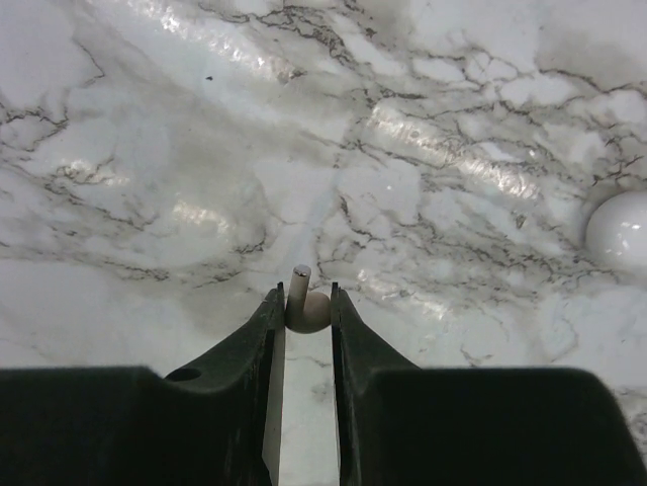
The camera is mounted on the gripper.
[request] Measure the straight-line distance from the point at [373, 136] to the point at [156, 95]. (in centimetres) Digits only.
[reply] 9.9
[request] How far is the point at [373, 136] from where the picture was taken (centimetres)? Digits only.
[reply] 18.6
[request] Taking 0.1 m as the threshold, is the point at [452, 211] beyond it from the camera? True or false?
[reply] True
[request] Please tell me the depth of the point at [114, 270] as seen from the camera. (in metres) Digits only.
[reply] 0.198
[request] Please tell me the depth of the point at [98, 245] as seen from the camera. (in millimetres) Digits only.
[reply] 193
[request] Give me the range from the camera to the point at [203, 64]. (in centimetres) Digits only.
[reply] 17.1
